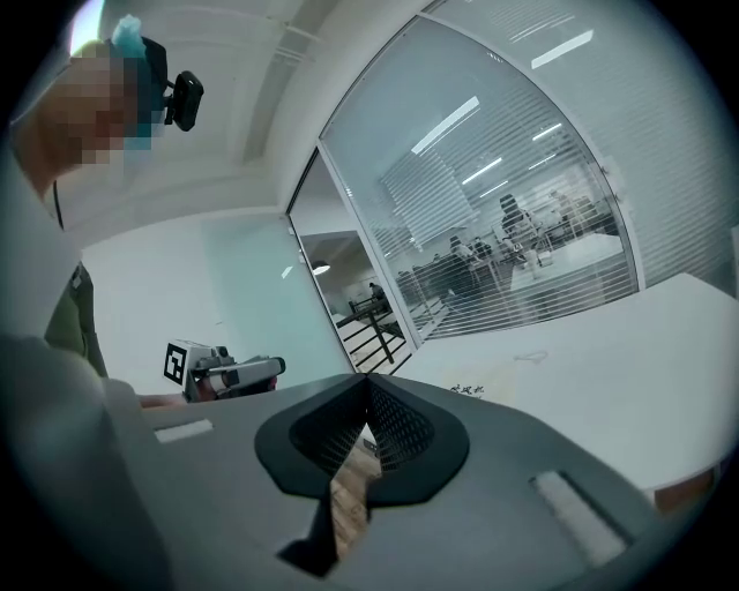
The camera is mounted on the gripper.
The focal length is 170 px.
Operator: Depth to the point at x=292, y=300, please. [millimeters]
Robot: About 1546mm from the camera.
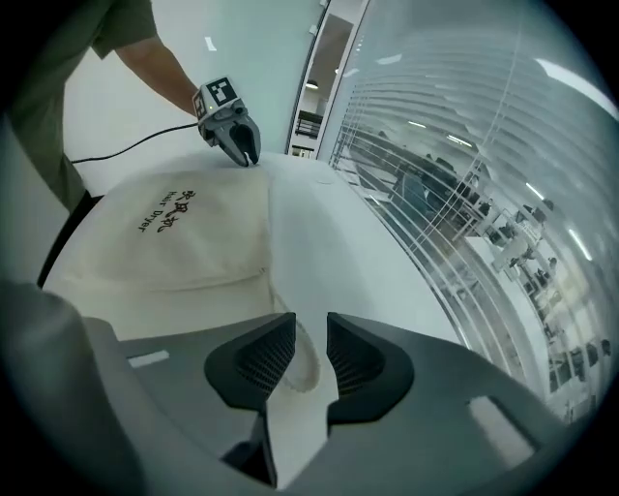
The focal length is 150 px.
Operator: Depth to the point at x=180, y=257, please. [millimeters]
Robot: About 130mm from the camera.
